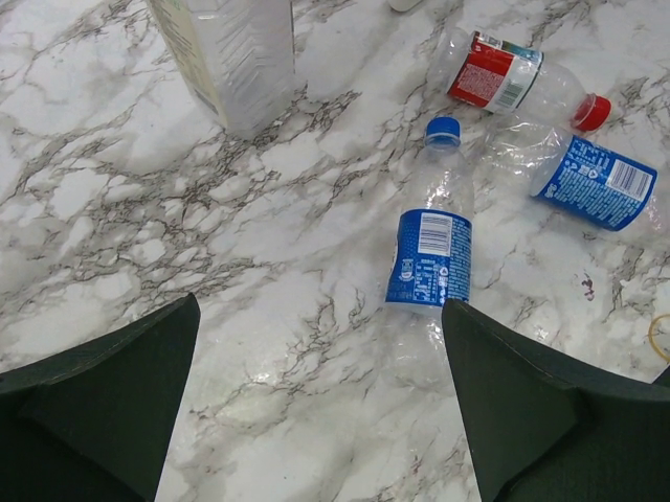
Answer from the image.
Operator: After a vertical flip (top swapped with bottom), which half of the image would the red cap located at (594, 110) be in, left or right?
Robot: right
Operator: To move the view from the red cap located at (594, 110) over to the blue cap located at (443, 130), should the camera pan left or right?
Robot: left
